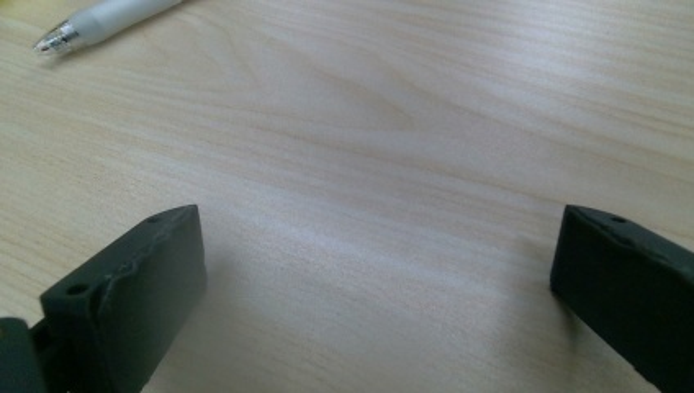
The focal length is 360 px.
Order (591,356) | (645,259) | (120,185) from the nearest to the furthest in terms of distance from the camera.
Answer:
(645,259), (591,356), (120,185)

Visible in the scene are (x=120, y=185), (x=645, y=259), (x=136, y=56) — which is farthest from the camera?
(x=136, y=56)

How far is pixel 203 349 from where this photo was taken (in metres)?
0.09

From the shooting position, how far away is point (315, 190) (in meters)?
0.11

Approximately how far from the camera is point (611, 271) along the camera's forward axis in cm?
6.9

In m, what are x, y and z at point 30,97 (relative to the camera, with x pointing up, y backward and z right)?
(0.035, -0.127, -0.114)

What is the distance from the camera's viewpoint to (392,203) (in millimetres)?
108

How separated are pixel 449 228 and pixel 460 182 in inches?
0.64

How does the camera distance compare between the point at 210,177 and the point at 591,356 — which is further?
the point at 210,177

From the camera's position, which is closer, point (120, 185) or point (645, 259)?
point (645, 259)

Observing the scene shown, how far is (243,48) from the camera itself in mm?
137

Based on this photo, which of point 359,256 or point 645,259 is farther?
point 359,256

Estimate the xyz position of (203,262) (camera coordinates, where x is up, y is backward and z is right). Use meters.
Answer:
(-0.018, -0.095, -0.038)

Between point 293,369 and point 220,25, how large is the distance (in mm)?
131

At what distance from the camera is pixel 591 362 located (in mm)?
88

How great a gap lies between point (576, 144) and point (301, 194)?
9.2 centimetres

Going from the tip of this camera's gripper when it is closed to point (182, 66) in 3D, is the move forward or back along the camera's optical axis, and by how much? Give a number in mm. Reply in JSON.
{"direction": "forward", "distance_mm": 21}

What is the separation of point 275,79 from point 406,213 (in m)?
0.07

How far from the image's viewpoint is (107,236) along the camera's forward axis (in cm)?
10.3

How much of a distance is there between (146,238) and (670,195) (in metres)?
0.14

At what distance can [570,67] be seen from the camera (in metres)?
0.13

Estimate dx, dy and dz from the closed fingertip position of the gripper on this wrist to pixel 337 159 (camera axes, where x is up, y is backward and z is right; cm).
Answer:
(1.8, -0.2, -1.2)

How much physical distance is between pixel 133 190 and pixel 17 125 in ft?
0.17

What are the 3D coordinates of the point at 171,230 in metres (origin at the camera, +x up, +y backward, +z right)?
(-0.007, -0.068, -0.034)

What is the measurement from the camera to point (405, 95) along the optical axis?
12.6cm

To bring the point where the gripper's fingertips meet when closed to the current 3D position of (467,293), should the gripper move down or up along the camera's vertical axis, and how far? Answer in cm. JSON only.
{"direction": "down", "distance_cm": 2.0}

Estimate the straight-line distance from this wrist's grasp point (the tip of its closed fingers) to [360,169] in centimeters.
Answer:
1.6
